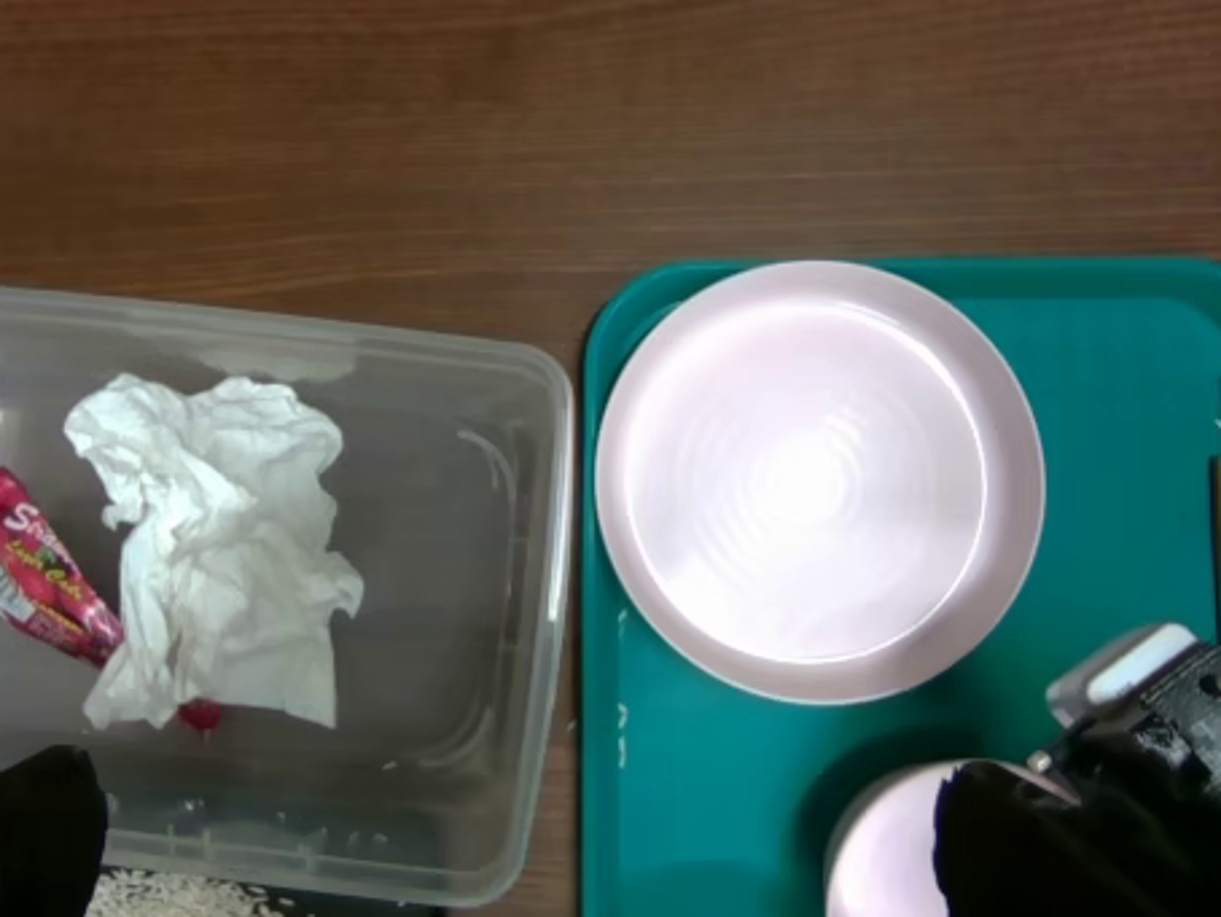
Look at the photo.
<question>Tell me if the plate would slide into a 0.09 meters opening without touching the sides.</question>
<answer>no</answer>
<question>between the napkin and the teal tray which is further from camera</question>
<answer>teal tray</answer>
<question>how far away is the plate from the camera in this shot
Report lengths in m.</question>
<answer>0.384</answer>
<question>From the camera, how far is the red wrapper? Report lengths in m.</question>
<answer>0.351</answer>
